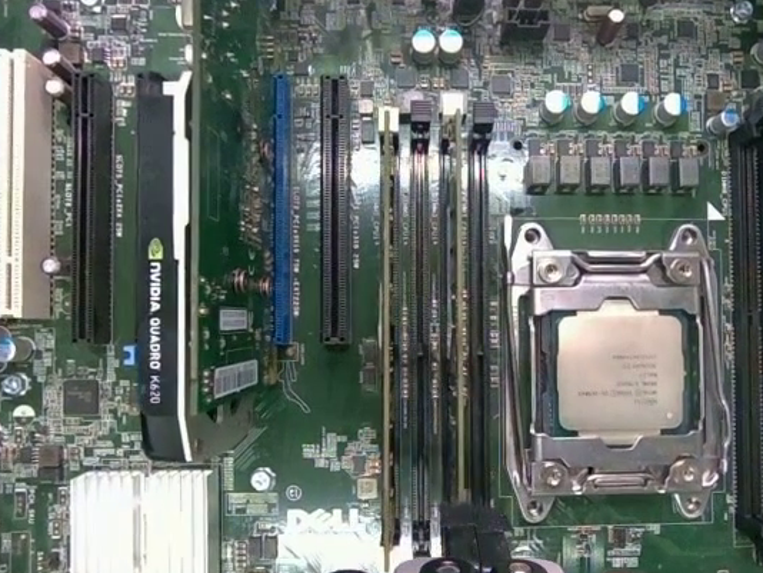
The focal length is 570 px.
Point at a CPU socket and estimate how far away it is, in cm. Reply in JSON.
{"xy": [620, 412], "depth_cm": 19.0}
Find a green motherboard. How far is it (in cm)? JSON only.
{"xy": [293, 335], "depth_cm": 19.4}
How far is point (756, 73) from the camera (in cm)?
20.2
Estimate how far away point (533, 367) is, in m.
0.193
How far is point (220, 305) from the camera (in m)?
0.136
